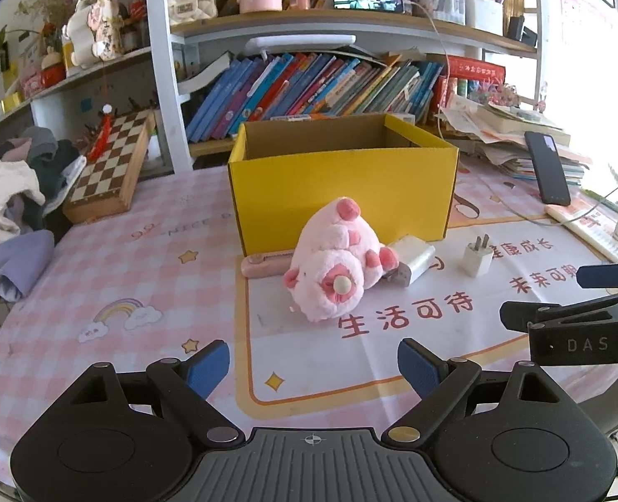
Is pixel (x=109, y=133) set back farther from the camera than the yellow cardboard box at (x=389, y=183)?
Yes
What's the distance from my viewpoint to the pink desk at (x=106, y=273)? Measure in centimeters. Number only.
33.6
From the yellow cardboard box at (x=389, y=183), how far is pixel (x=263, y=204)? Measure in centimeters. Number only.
12.6
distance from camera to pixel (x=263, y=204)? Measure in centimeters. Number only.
29.2
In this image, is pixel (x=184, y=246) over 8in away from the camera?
Yes
